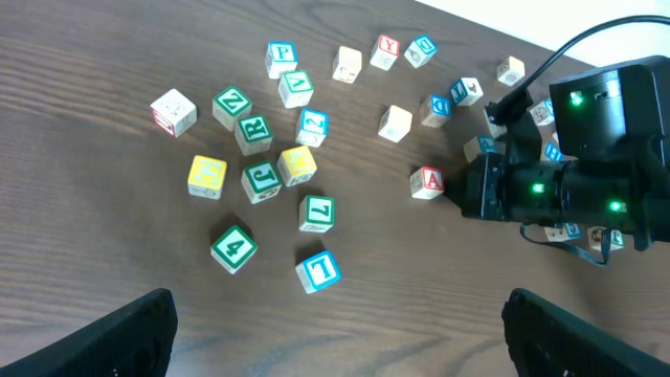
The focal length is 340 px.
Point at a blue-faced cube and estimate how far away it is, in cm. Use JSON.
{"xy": [283, 53], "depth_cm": 40.3}
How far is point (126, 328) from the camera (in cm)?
7.4
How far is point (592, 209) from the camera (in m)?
0.263
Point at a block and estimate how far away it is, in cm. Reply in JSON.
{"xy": [173, 109], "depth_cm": 33.4}
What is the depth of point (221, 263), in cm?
30.8
